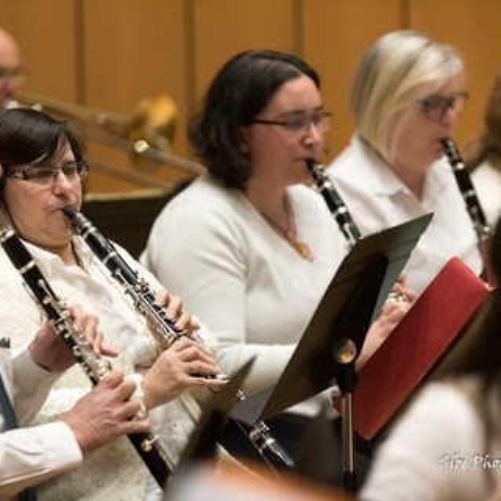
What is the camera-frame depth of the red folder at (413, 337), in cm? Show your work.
Edge pixels: (477, 275), (354, 429)
True span across the line of sight ≈ 36.1 cm
Span in pixels = √((477 − 354)² + (429 − 275)²) = 197 px
Focal length ≈ 3030 px
Depth = focal length × true span ÷ span in pixels = 3030 × 36.1 ÷ 197 = 555.2 cm
